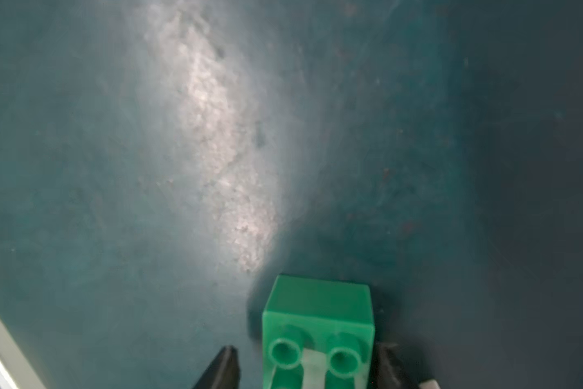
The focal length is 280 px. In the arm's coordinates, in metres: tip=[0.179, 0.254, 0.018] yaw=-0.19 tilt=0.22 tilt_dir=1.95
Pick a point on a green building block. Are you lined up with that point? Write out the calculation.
Green building block: pixel (317, 320)
Spot straight below the gripper: (294, 365)
Gap right in the picture ≈ 0.008 m
Gap up in the picture ≈ 0.024 m
Picture right, in the arm's axes = (cos(yaw), sin(yaw)) = (cos(-0.19), sin(-0.19)) = (0.982, -0.189)
Picture up, in the arm's axes = (-sin(yaw), cos(yaw)) = (0.189, 0.982)
Move = gap right * picture right + gap up * picture up = 0.008 * (0.982, -0.189) + 0.024 * (0.189, 0.982) = (0.012, 0.022) m
New position = tip + move = (0.179, 0.254) + (0.012, 0.022) = (0.191, 0.276) m
Length of the move = sqrt(0.012^2 + 0.022^2) = 0.025 m
Lined up (within 0.02 m)? 0.025 >= 0.02, so no
